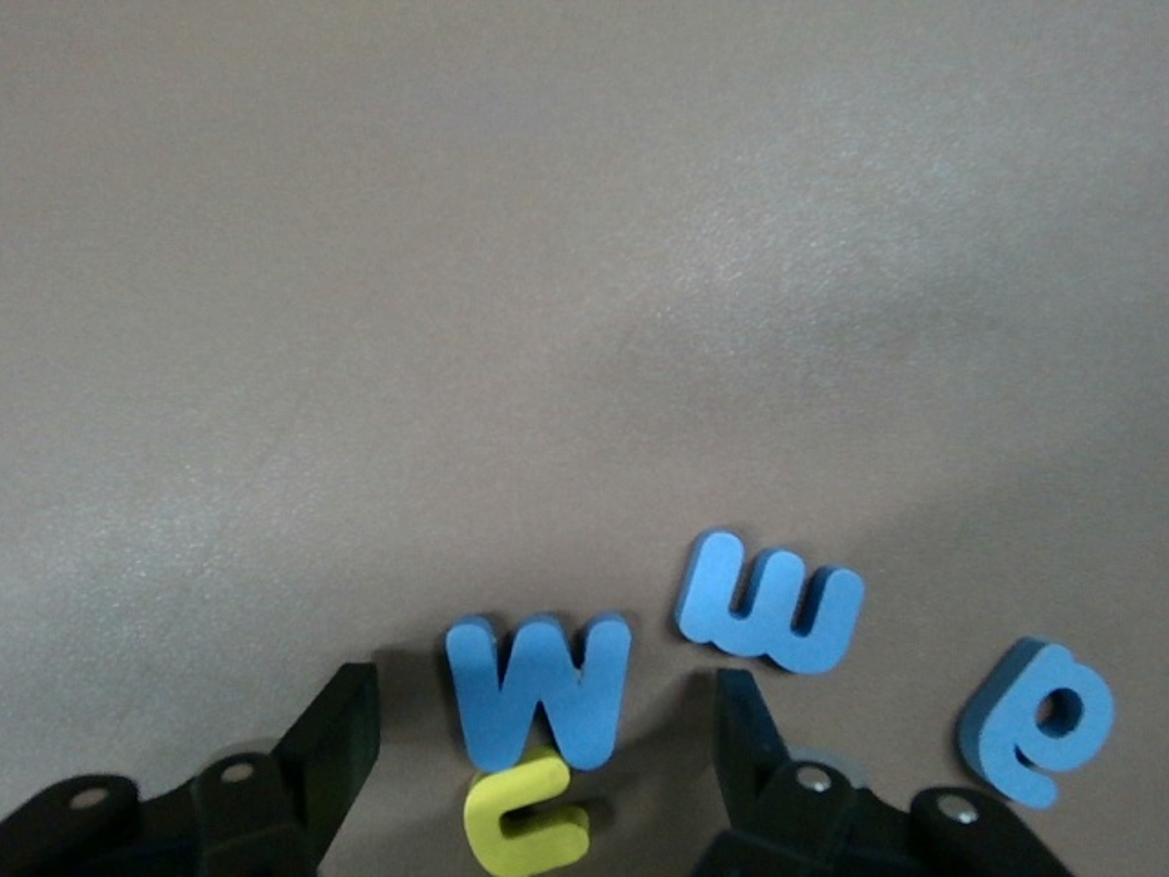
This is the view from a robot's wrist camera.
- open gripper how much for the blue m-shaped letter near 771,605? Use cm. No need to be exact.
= 2
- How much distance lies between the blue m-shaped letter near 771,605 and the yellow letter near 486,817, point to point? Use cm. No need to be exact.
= 7
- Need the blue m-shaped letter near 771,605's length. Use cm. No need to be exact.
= 4
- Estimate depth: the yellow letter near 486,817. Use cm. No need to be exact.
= 15
